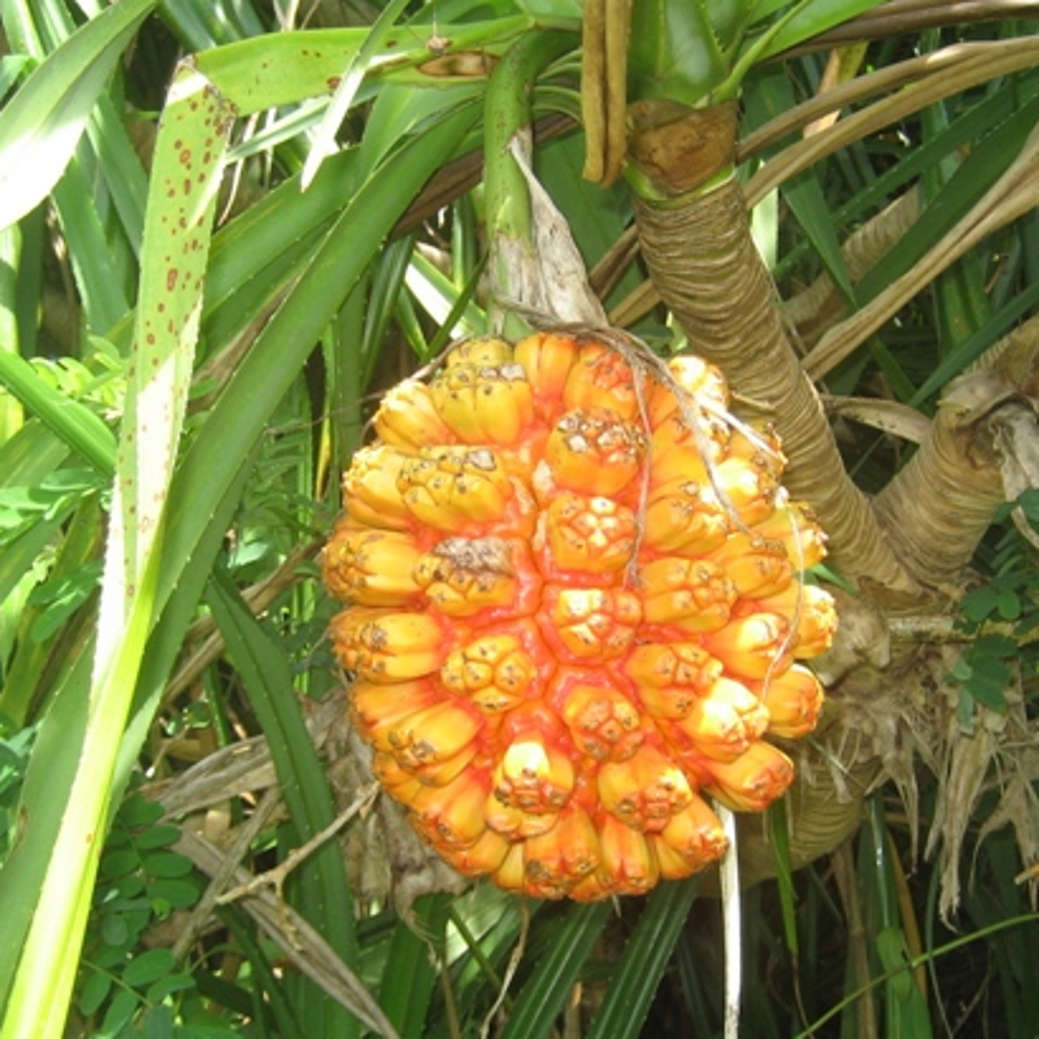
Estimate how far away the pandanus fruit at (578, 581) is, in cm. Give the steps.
Edge pixels: (578, 338), (578, 902)
Real span ≈ 27.4 cm
Span in pixels = 902 - 338 = 564 px
Focal length ≈ 1560 px
Distance from the camera = focal length × real span / span in pixels = 1560 × 27.4 / 564 = 75.8 cm
